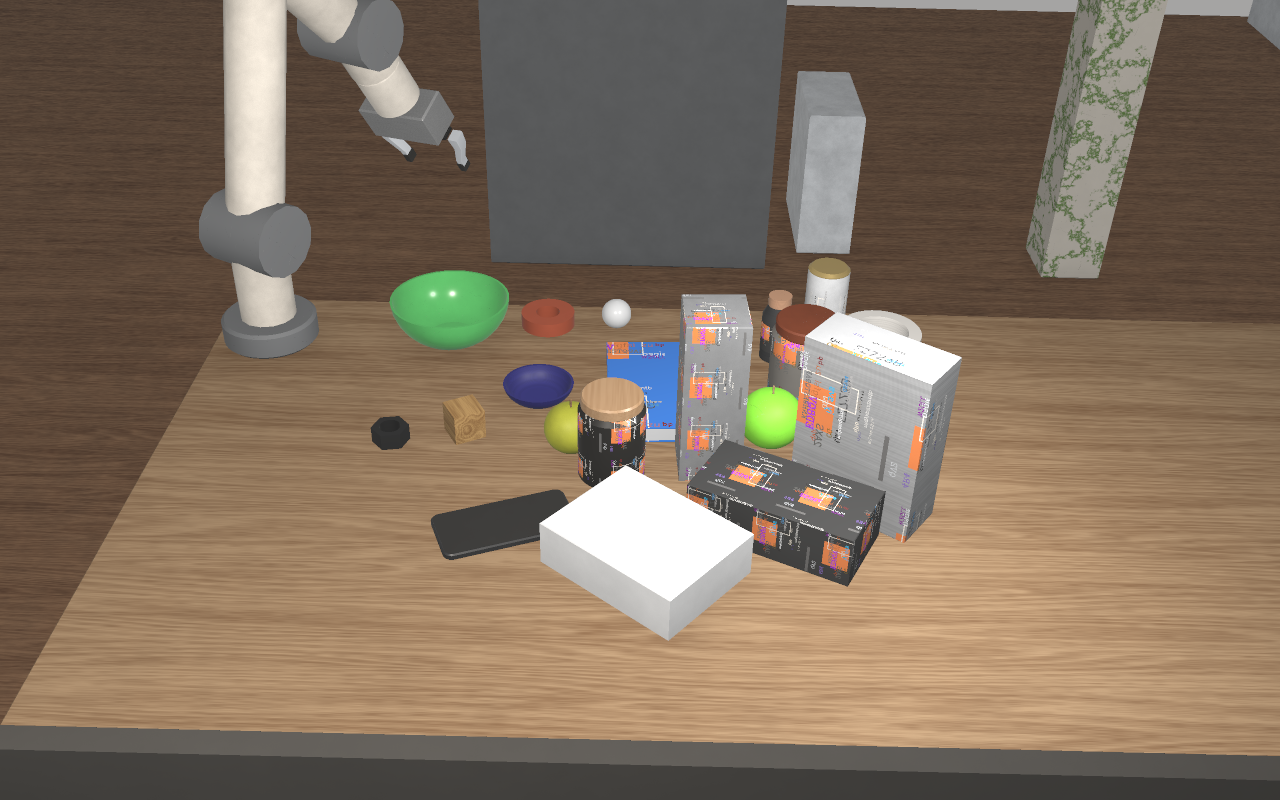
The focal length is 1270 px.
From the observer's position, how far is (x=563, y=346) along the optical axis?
5.515 feet

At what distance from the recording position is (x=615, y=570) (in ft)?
4.06

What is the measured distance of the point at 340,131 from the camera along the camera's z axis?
4433mm

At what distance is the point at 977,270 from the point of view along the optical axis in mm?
3665

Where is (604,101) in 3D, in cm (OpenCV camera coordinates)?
(-9.4, -79.4, 336.8)

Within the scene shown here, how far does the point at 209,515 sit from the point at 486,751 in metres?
0.68

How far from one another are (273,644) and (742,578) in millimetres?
469

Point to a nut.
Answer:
(390, 432)

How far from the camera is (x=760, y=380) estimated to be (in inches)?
63.85

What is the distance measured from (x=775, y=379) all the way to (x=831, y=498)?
10.59 inches

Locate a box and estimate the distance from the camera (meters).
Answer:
[711, 377], 1.365 meters

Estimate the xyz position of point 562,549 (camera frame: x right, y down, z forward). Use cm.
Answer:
(-7.9, 15.2, 128.5)

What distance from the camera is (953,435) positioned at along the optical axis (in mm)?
1529

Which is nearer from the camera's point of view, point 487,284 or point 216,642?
point 216,642

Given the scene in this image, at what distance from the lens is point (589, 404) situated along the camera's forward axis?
1370mm

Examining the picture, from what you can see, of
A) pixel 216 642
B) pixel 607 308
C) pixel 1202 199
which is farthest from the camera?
pixel 1202 199

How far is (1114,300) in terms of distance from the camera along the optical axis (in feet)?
11.59

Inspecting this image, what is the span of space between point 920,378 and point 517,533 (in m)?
0.45

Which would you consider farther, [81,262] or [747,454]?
[81,262]
